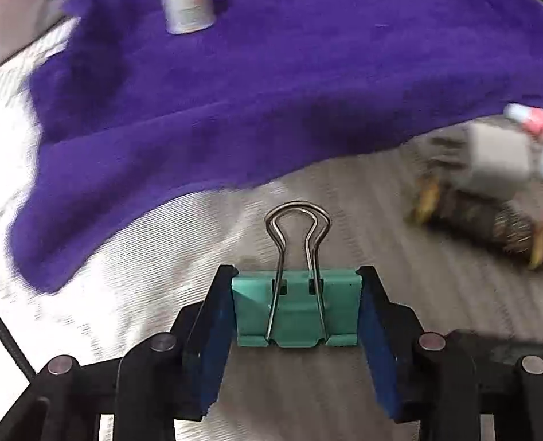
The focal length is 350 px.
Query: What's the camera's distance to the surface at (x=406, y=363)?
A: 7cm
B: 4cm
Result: A
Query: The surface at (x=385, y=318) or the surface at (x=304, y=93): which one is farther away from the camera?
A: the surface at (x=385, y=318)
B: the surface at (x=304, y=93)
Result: B
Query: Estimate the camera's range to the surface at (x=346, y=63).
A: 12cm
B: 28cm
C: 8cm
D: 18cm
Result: D
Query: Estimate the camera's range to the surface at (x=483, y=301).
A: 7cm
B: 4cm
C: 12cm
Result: C
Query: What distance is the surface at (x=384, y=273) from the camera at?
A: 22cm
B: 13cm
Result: B
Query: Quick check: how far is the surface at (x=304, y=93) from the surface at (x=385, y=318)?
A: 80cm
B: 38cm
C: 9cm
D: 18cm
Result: C
